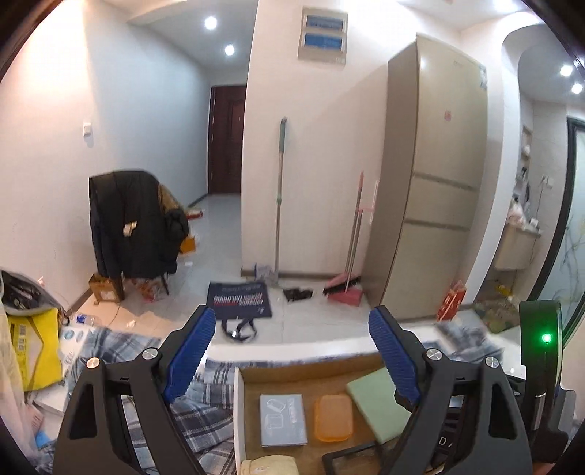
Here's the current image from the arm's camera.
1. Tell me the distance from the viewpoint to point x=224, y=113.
Somewhere near 3.41 m.
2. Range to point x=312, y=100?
It's about 1.22 m away.
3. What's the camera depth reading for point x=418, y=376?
0.06 m, roughly.
